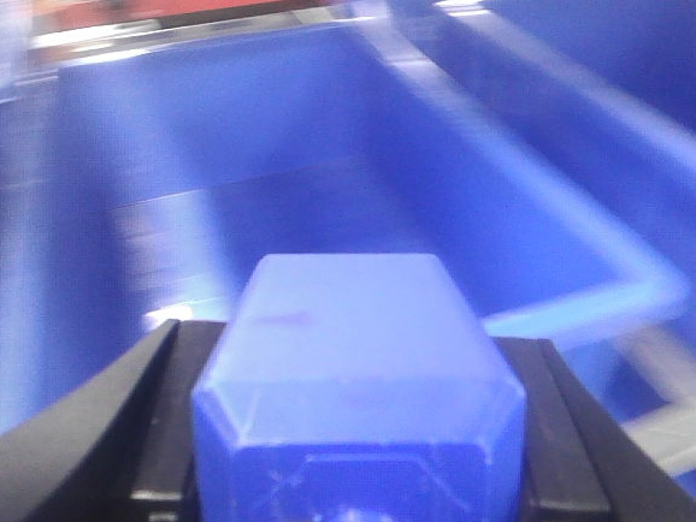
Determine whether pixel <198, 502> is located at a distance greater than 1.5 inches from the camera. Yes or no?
Yes
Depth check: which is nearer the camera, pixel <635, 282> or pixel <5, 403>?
pixel <5, 403>
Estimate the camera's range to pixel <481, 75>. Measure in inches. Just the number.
27
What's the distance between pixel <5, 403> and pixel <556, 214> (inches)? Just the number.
13
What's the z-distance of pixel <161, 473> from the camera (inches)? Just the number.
3
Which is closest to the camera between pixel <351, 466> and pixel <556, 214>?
pixel <351, 466>
